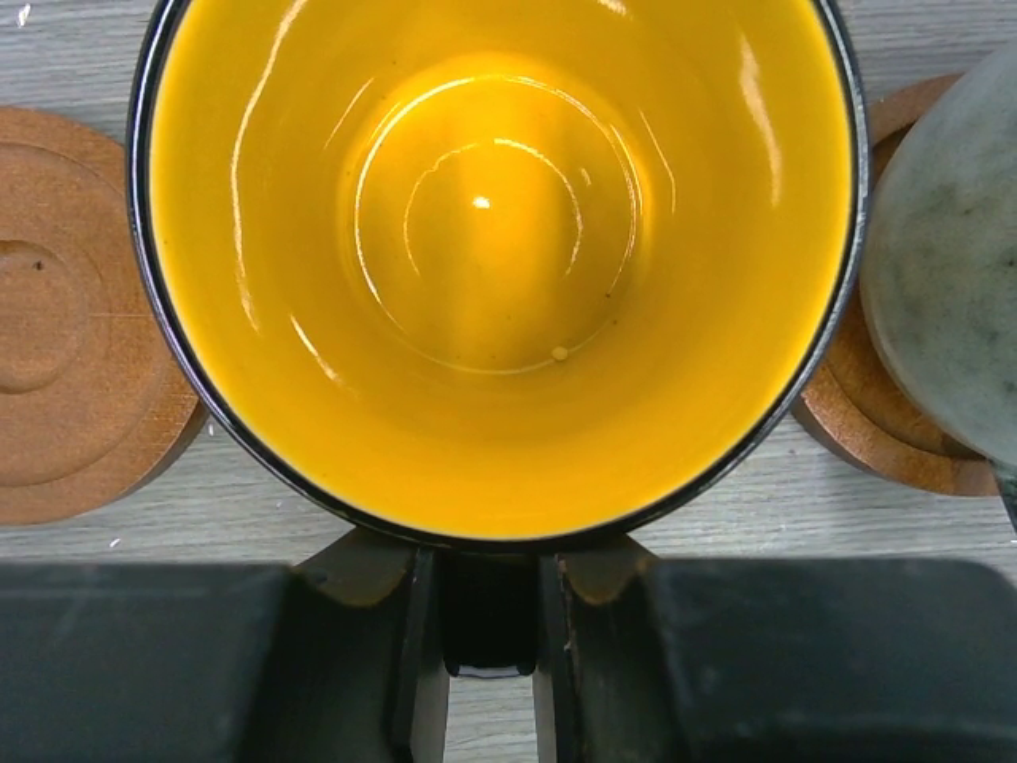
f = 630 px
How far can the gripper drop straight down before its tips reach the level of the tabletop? About 2.4 centimetres
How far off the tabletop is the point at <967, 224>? About 6.4 centimetres
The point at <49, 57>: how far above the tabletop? About 0.0 centimetres
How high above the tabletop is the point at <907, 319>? About 4.6 centimetres
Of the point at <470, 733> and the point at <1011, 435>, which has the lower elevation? The point at <470, 733>
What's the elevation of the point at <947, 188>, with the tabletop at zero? About 5.9 centimetres
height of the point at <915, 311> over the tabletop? About 4.9 centimetres
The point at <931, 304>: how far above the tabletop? About 5.4 centimetres
